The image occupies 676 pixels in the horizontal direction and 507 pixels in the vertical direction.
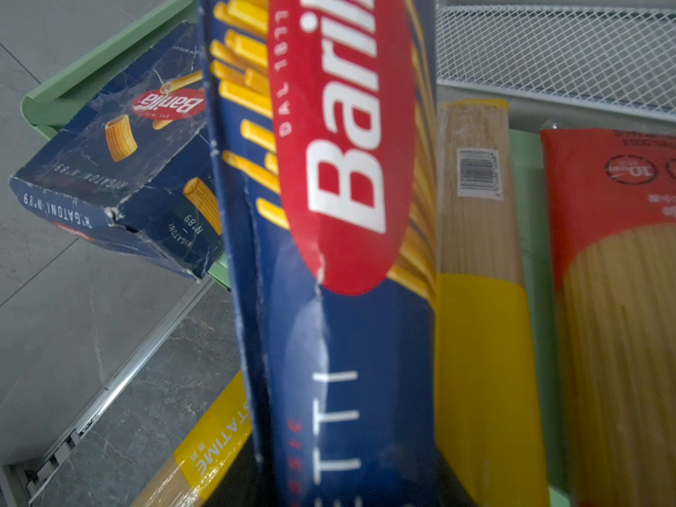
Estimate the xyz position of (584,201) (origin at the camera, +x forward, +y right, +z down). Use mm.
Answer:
(144, 129, -25)

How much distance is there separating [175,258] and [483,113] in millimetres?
224

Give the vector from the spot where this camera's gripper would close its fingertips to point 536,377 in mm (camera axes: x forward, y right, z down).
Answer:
(25, 83, 0)

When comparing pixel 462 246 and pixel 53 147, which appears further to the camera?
pixel 53 147

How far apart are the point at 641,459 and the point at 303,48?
154 mm

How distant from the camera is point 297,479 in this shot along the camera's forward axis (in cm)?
5.6

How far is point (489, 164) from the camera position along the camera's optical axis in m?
0.17

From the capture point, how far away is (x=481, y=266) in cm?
13.7

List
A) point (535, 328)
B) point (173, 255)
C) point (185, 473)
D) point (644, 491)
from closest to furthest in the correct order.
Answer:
point (644, 491), point (535, 328), point (173, 255), point (185, 473)

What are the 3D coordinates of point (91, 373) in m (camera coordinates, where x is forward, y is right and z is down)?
(0.518, -0.438, 0.199)

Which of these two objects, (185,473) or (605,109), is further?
(185,473)

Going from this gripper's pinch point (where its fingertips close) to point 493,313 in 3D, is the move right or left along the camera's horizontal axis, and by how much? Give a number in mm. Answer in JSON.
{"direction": "right", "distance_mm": 67}

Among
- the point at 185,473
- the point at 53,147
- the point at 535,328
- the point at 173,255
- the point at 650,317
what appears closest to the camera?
the point at 650,317

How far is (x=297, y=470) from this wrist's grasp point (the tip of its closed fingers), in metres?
0.04

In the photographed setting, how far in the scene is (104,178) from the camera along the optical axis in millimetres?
179

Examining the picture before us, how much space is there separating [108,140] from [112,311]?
415 mm

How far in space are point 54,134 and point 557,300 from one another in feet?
1.24

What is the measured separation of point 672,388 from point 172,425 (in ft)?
1.76

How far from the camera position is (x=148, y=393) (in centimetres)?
47.0

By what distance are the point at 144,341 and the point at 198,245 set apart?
0.45 meters

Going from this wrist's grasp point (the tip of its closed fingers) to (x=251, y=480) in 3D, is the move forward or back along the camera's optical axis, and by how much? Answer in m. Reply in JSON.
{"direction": "back", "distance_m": 0.036}

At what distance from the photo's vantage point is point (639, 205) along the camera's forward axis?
0.13m

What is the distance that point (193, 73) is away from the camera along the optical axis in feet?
0.77

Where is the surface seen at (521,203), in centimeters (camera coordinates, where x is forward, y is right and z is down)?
(17.5, 11.6, -2.9)

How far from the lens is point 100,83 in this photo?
0.26 meters

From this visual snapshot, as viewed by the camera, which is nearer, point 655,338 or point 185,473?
point 655,338

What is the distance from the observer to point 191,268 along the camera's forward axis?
0.20m
